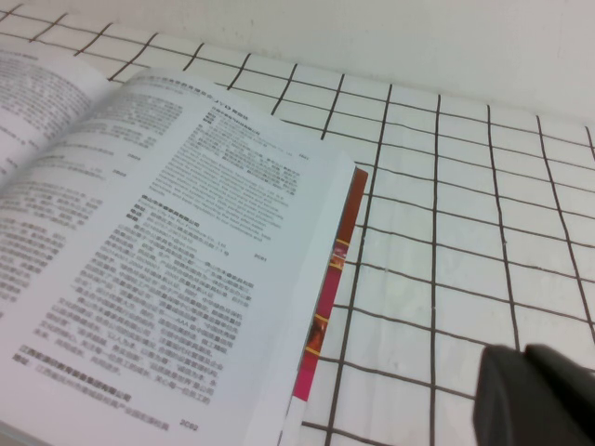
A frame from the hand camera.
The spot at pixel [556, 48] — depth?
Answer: The spot at pixel [556, 48] sits about 20.7 inches away.
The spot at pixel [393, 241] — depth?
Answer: The spot at pixel [393, 241] sits about 15.0 inches away.
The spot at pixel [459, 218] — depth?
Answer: The spot at pixel [459, 218] sits about 16.2 inches away.
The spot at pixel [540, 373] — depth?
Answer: The spot at pixel [540, 373] sits about 4.0 inches away.
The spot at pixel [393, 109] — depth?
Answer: The spot at pixel [393, 109] sits about 21.1 inches away.
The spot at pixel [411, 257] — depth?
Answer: The spot at pixel [411, 257] sits about 14.6 inches away.
